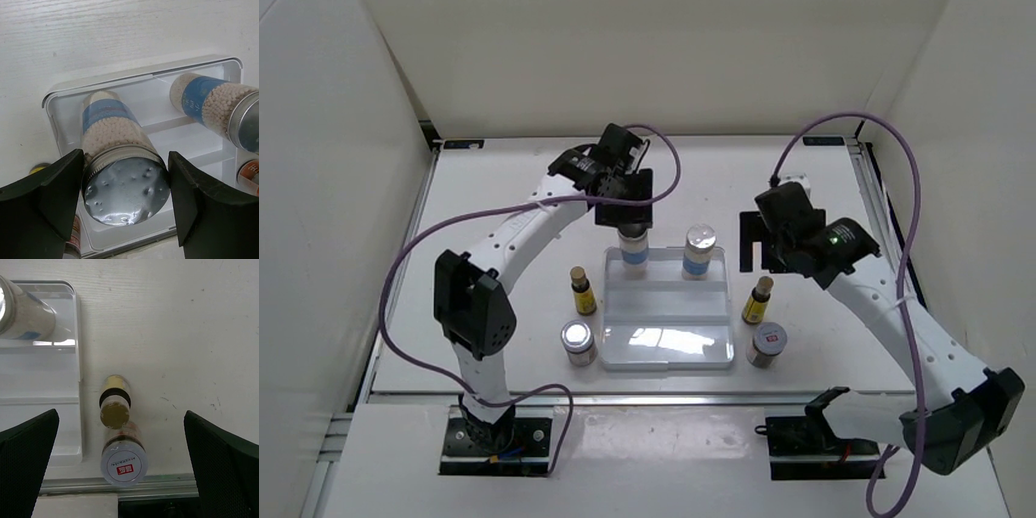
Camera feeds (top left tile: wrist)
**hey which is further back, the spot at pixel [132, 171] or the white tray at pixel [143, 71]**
The white tray at pixel [143, 71].

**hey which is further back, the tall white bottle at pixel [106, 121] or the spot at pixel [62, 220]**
The tall white bottle at pixel [106, 121].

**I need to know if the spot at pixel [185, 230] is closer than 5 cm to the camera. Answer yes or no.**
No.

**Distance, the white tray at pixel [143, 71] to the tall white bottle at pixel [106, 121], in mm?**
133 mm.

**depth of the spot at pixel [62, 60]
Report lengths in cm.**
27.6 cm.

